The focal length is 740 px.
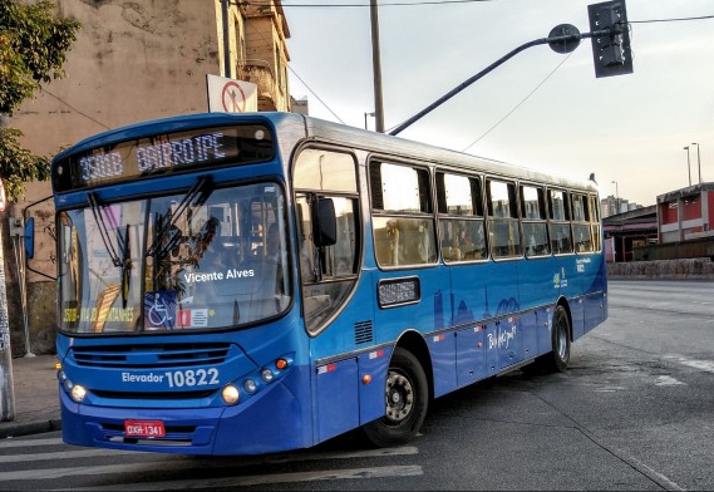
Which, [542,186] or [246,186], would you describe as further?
[542,186]

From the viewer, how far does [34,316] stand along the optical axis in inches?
695

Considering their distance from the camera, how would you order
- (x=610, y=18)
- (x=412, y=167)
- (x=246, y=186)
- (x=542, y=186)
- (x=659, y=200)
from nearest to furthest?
(x=246, y=186) → (x=412, y=167) → (x=542, y=186) → (x=610, y=18) → (x=659, y=200)

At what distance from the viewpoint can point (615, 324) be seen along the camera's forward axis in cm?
1845

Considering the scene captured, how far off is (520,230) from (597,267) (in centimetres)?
435

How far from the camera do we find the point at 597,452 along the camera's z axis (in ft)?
21.7

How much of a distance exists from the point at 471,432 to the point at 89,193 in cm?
441

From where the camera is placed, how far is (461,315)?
27.2 ft

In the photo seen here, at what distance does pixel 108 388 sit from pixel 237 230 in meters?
1.67

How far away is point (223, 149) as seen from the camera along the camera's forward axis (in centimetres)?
578

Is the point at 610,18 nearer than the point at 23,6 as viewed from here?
No

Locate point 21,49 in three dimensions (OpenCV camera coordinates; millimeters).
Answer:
(-5453, -3196, 11958)

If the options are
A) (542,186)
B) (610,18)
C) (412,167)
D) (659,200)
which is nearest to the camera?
(412,167)

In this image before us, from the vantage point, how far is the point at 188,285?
5.68 m

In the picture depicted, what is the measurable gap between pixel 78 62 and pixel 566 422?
15.6 m

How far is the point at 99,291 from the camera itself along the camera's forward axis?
6.02 meters

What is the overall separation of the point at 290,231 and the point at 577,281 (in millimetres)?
8259

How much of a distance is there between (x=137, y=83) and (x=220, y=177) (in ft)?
47.1

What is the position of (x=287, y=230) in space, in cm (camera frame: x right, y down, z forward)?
(-53, -12, 561)

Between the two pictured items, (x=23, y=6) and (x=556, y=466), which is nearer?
(x=556, y=466)

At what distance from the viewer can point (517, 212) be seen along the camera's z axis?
1031 centimetres

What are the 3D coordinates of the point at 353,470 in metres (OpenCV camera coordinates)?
(-0.03, 1.94, 6.38)

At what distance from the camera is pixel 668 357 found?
12.3 meters
